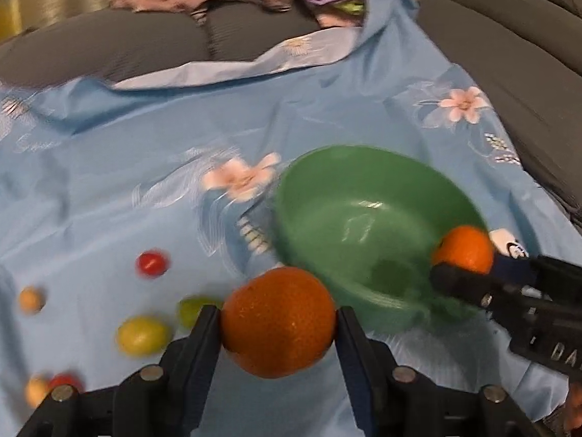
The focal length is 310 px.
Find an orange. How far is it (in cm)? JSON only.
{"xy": [279, 319], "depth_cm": 10.1}
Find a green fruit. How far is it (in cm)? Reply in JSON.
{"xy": [143, 335], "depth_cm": 21.6}
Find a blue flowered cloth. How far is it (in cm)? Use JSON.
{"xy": [50, 188], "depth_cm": 31.7}
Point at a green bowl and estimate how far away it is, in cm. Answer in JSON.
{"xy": [361, 216], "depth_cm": 35.2}
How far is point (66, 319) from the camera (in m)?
0.237
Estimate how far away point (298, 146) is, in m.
0.445
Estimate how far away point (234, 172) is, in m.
0.374
